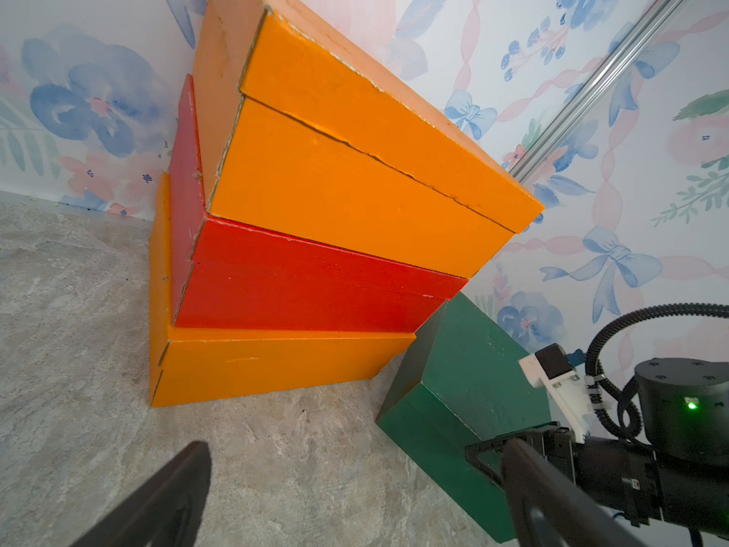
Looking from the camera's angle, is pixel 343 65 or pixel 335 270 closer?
pixel 343 65

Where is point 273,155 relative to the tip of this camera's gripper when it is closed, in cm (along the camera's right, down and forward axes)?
(-5.6, -12.2, 9.9)

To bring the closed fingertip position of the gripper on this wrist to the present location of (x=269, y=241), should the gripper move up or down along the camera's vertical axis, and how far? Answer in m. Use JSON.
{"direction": "up", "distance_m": 0.075}

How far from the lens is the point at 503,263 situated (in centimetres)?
81.0

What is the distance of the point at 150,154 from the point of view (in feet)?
1.456

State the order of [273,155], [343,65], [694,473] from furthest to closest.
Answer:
1. [694,473]
2. [273,155]
3. [343,65]

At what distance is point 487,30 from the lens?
0.519 metres

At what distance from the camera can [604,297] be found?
64.1 cm

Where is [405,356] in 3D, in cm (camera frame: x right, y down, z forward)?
(7.6, 14.7, 57.8)

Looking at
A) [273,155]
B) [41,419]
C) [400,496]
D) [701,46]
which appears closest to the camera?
[273,155]

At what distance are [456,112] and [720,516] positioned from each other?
1.980 ft

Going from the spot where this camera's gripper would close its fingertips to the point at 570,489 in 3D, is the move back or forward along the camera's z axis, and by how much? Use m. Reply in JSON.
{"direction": "back", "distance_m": 0.024}

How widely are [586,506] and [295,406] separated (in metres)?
0.394

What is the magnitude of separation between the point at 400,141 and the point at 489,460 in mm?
316

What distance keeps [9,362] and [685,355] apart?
3.073 ft

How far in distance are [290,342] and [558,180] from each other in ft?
2.359

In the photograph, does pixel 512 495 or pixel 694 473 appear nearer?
pixel 512 495

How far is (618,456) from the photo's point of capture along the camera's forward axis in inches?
11.22

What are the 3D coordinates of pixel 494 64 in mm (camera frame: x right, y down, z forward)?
(235, -354, 567)

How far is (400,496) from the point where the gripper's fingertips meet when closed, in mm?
397

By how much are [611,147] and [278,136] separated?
75.8cm

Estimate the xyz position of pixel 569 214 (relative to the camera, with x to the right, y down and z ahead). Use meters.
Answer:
(0.464, -0.123, 0.704)

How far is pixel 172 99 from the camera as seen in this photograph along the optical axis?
0.412 m

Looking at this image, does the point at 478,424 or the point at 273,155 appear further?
the point at 478,424

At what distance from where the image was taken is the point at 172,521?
76 millimetres

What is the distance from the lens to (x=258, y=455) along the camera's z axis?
1.140 ft

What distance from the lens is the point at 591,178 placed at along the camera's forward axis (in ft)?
2.224
